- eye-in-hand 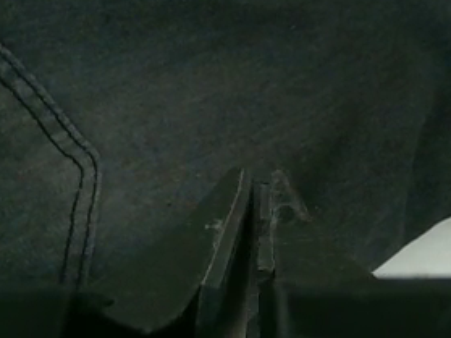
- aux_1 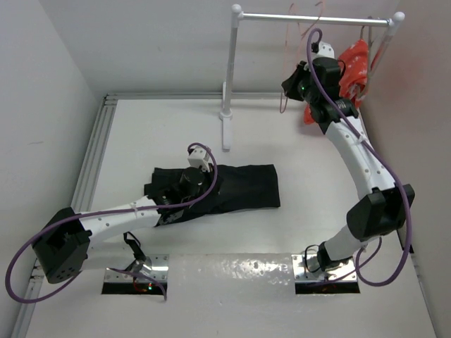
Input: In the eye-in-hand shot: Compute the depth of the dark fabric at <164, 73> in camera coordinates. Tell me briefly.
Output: Depth: 24.7 centimetres.
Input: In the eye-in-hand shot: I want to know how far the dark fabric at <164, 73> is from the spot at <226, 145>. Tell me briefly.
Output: 3.9 centimetres
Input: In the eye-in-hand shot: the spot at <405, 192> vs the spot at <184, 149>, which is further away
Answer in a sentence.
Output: The spot at <405, 192> is further.
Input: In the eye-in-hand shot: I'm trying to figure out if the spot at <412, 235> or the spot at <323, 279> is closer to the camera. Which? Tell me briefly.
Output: The spot at <323, 279>.
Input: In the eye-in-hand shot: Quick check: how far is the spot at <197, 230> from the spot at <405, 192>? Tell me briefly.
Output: Roughly 20.3 centimetres.
